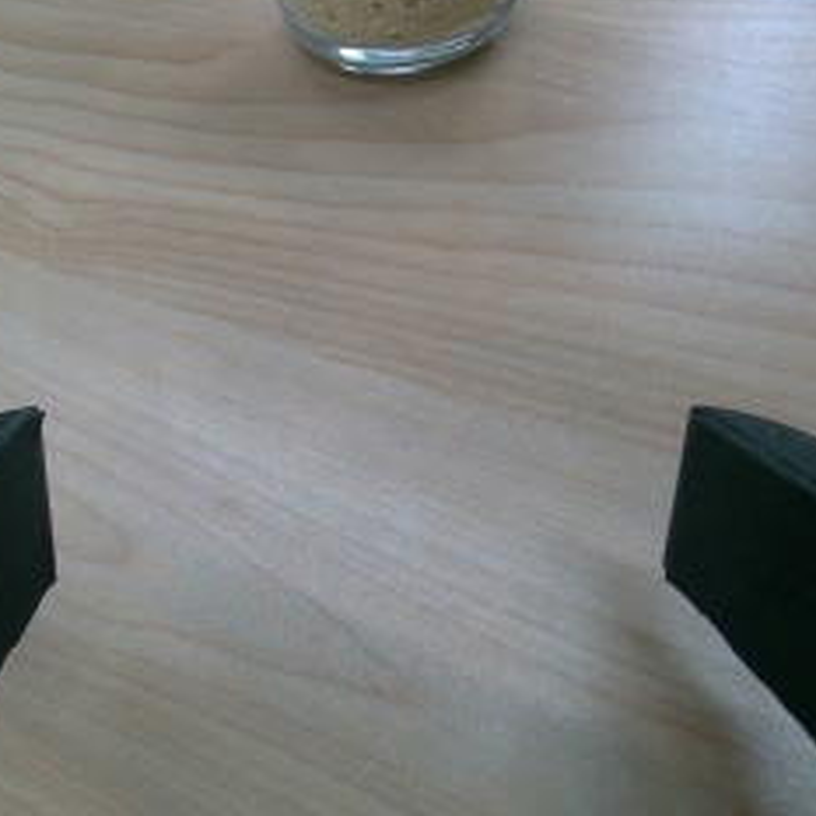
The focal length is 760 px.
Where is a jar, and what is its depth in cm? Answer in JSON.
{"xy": [383, 22], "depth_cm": 16.6}
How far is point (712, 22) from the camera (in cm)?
17.9
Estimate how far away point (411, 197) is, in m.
0.161
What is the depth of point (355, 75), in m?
0.186
